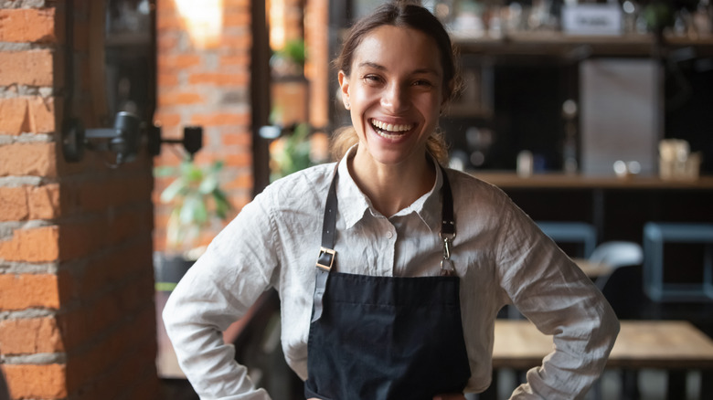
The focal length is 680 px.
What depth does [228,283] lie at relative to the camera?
1184 mm

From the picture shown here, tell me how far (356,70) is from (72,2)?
0.48 meters

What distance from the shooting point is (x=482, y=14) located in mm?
5777

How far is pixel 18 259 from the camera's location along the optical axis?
1.06 m

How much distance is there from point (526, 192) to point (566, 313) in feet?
15.1

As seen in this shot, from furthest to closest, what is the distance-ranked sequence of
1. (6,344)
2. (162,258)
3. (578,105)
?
(578,105) → (162,258) → (6,344)

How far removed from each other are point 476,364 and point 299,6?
469cm

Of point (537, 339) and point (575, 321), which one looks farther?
point (537, 339)

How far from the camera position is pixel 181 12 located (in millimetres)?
3170

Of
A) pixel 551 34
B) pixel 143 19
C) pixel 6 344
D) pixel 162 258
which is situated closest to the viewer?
pixel 6 344

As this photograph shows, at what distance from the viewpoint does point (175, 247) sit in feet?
9.64

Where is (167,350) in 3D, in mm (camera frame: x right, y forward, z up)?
(-486, 1759, -387)

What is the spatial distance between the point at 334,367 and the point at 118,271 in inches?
17.9

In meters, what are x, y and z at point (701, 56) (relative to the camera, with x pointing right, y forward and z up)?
(3.08, 6.09, 1.28)

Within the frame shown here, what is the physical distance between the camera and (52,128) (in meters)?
1.04

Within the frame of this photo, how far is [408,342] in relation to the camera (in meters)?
1.19

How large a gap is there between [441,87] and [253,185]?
1.93 metres

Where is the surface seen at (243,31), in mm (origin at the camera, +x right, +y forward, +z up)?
(-513, 3102, 766)

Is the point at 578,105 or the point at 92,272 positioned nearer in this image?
the point at 92,272

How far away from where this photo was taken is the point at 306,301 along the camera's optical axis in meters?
1.23

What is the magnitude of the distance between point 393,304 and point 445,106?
0.38 metres

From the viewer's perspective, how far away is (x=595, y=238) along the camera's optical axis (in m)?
5.56

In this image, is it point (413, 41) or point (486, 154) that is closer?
point (413, 41)
